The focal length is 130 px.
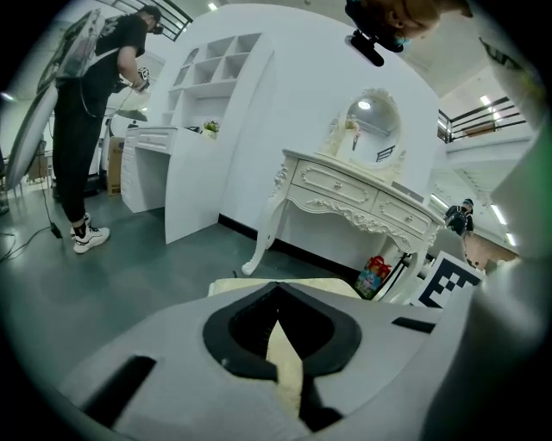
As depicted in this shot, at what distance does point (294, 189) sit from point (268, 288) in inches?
21.87

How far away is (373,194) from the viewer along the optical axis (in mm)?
516

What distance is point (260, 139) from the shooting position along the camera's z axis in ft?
3.275

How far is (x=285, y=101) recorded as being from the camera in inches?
34.09

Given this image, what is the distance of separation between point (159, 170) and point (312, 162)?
1363mm

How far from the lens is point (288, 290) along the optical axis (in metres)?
0.089

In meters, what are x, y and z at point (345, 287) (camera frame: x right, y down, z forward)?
(0.181, 0.181, 0.291)

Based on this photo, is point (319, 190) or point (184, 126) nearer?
point (319, 190)

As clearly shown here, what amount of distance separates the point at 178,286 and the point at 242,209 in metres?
0.816

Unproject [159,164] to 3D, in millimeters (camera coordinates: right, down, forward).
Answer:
(-1097, -509, 929)

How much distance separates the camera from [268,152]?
1.009 metres

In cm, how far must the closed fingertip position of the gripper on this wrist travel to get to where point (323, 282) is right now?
23.8

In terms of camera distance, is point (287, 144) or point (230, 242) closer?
point (287, 144)

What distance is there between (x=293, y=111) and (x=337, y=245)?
1.187 meters

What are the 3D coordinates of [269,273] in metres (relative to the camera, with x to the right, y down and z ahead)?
(-0.043, 0.393, 0.872)

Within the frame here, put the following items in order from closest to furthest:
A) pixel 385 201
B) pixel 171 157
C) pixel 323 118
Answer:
pixel 385 201, pixel 171 157, pixel 323 118

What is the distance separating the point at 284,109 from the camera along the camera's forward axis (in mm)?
889

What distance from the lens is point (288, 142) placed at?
0.952 metres

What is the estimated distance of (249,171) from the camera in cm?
108.8

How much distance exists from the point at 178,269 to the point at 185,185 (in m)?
0.534

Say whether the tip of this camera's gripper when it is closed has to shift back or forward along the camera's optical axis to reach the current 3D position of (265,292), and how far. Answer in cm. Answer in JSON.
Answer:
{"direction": "back", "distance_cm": 2.3}

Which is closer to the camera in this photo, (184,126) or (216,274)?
(216,274)

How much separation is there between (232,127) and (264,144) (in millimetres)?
299

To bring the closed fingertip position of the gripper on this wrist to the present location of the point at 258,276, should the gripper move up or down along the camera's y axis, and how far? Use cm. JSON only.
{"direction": "down", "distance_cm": 33.4}

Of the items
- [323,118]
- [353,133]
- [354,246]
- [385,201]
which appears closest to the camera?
[385,201]

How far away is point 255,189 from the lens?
1.115 meters

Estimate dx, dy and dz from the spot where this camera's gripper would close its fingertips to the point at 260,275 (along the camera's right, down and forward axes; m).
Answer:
(-0.113, 0.334, 0.719)
